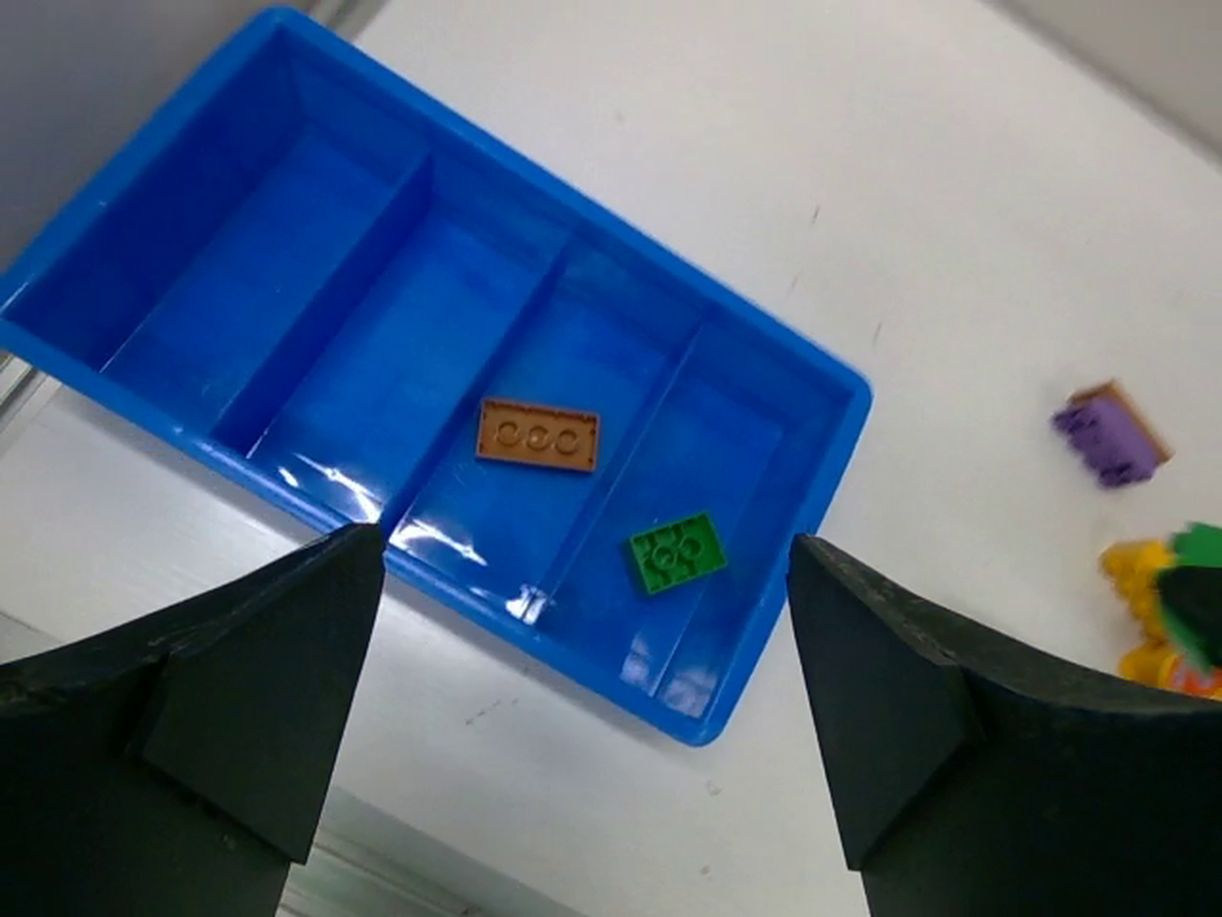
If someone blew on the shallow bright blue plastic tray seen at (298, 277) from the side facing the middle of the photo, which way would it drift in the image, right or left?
left
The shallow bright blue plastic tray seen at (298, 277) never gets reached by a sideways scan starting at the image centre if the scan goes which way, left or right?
right
